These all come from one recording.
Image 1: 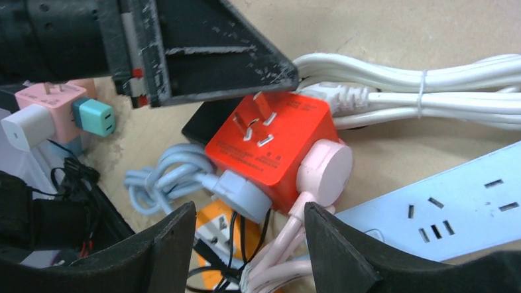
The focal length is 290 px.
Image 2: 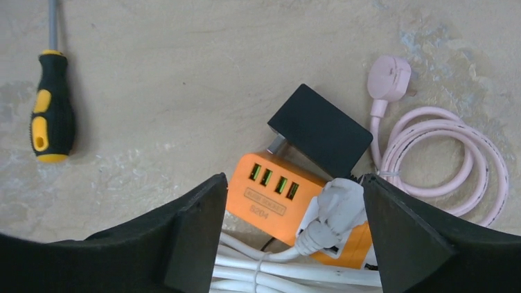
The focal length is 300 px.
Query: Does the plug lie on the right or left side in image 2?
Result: right
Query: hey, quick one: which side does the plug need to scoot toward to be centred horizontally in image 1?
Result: right
